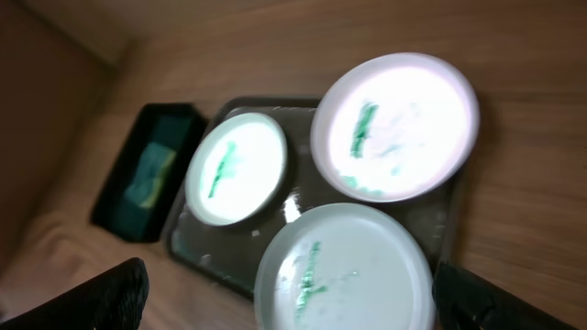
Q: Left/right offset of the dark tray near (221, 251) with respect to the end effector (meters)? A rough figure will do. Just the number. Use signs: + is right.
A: -0.10
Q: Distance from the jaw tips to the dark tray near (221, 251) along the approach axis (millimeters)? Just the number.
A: 266
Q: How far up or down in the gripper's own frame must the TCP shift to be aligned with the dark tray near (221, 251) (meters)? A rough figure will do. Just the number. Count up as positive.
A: -0.22
